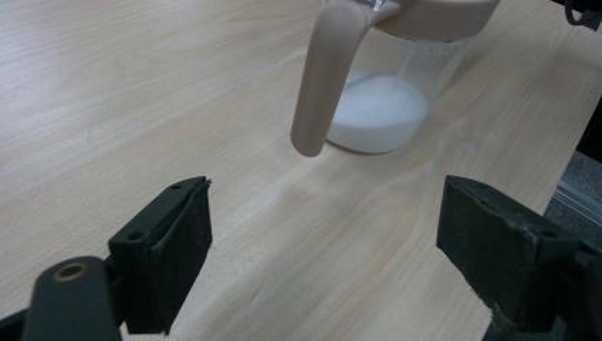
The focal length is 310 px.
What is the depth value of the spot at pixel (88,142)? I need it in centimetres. Estimated at 16.5 centimetres.
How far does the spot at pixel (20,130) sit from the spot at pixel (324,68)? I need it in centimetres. Estimated: 16.7 centimetres.
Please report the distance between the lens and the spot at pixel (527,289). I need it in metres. Maybe 0.064 metres.
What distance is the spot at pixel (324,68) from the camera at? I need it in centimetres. About 11.5 centimetres from the camera.
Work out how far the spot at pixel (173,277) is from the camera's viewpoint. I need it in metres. About 0.071 metres.
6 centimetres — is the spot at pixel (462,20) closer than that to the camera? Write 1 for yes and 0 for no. 0
